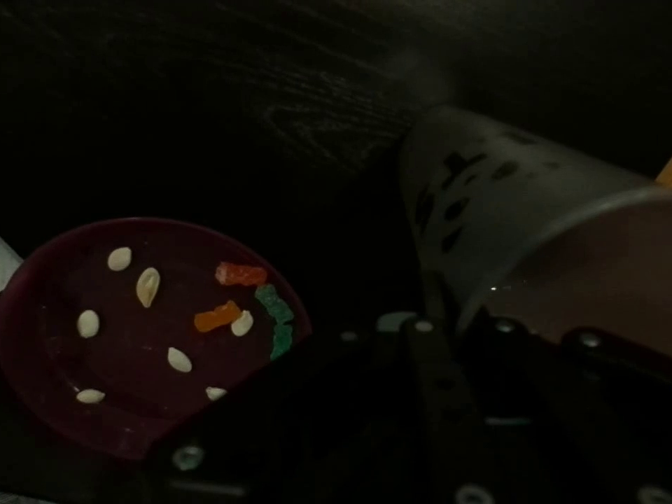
- Where along the depth axis is the spot at pixel (31, 408), counting from the camera, in mm? Use a full sentence.
- The camera's distance to the spot at pixel (31, 408) comes out to 329 millimeters.
- How far away from the viewer does the spot at pixel (391, 117) sit, in mm? Use a full sentence.
- Looking through the camera, the spot at pixel (391, 117) is about 281 millimeters away.
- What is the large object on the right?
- It is a pale cup with dark markings, lying tilted in view.
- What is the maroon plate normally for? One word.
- Serving
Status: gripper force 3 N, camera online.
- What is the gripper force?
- 3 N
- Quick one: depth of the maroon dish at (131, 344), in mm? Use a full sentence.
- The depth of the maroon dish at (131, 344) is 332 millimeters.
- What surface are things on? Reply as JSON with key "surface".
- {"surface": "dark wood-grain tabletop"}
